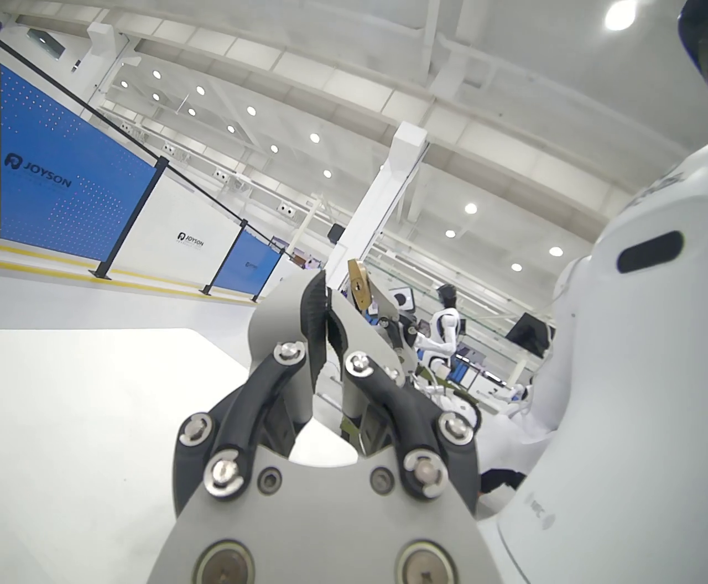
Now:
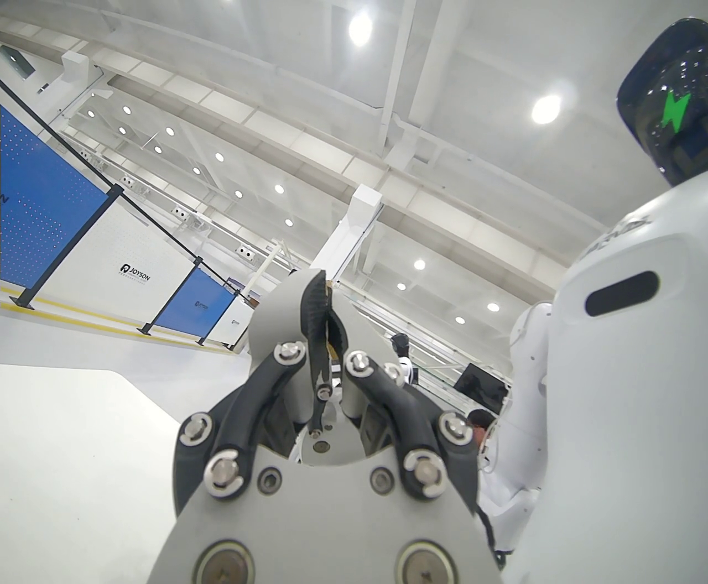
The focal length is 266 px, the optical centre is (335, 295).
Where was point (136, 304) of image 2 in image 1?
[195, 268]
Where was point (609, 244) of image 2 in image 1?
[644, 200]
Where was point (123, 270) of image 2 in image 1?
[179, 238]
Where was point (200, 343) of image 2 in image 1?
[254, 300]
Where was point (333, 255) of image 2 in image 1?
[374, 206]
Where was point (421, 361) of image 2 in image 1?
[471, 312]
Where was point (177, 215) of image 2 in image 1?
[218, 178]
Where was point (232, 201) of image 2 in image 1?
[268, 156]
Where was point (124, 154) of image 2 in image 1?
[161, 121]
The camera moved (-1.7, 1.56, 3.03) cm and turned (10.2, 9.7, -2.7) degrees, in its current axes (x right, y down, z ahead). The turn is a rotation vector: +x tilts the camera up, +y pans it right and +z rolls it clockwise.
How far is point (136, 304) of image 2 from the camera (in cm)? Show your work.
Same point in image 1: (195, 268)
Lens distortion: small
Without the rotation = (195, 268) rotated by (-10.2, -9.7, 2.7) degrees = (133, 307)
Shift in x = 133 − 136 = -3 px, too small to triangulate
Depth ≈ 287.8 cm
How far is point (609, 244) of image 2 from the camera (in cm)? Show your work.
Same point in image 1: (644, 200)
Lens distortion: too large to triangulate
Depth ≈ 22.1 cm
